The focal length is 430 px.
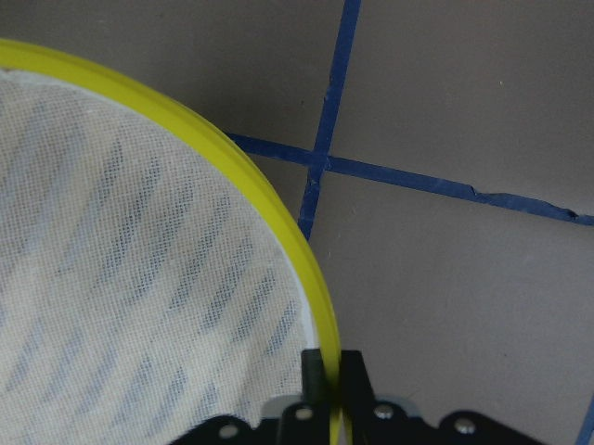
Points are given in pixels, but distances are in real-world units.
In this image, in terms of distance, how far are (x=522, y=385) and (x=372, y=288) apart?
0.419 ft

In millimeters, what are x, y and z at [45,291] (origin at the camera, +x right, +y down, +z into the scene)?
(-97, 26, 166)

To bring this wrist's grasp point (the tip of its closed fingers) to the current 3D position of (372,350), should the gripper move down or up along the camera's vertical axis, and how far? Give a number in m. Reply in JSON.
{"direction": "down", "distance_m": 0.030}

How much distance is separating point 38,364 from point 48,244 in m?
0.051

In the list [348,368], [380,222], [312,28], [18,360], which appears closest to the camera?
[348,368]

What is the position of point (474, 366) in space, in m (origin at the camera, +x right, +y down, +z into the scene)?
(0.122, 0.099, 0.298)

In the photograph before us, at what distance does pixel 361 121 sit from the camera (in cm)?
26.8

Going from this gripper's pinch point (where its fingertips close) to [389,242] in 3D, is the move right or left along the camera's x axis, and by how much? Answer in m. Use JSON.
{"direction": "right", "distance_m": 0.048}

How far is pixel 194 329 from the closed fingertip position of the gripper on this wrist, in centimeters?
5.8

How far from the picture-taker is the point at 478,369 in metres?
0.298

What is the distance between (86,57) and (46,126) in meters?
0.139

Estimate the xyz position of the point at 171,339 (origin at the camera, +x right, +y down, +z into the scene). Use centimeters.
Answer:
(-5.1, 4.7, 17.4)

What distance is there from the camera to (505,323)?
0.293 m

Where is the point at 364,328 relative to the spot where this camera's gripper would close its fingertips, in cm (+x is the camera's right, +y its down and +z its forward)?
(3.3, 1.4, 13.4)

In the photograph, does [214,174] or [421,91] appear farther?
[421,91]

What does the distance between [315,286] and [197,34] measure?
19.0 cm

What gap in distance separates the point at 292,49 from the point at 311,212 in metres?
0.101

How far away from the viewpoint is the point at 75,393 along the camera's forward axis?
17.6cm

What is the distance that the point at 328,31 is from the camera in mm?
258

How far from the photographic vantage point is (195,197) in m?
0.158

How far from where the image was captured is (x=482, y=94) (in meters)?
0.266

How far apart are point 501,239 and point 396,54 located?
0.449 ft

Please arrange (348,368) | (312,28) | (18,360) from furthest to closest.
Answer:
1. (312,28)
2. (18,360)
3. (348,368)

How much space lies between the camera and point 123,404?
0.585 ft

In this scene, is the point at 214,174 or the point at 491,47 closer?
the point at 214,174

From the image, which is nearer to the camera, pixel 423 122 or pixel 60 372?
pixel 60 372

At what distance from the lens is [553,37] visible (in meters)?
0.260
